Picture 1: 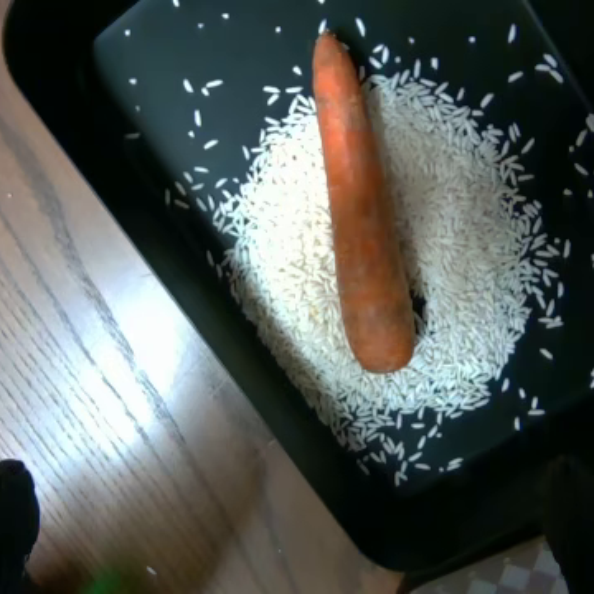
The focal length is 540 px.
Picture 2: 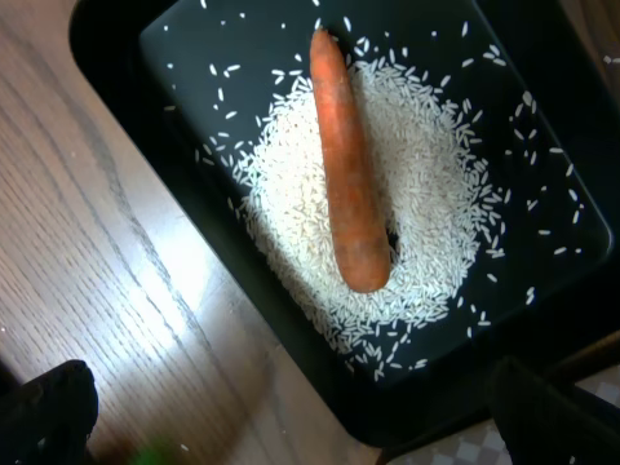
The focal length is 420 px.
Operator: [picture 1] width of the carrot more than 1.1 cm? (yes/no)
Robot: Yes.
